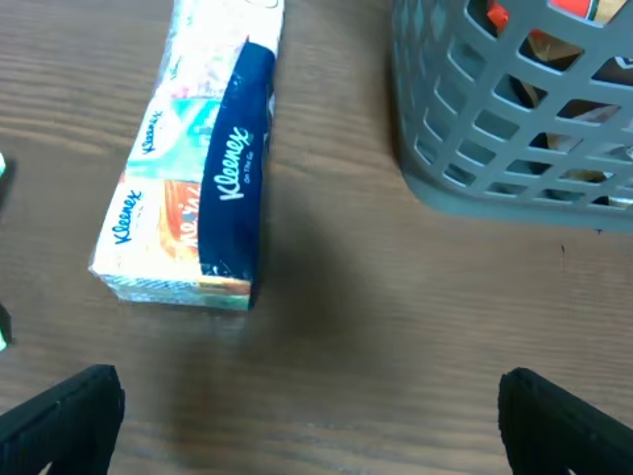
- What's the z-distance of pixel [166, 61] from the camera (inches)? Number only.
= 10
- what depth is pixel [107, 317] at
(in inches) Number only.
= 9
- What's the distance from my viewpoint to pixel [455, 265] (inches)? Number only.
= 11
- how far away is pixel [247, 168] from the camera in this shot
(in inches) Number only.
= 9
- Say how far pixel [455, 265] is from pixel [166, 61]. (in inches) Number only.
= 9
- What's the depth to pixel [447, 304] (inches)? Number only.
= 11
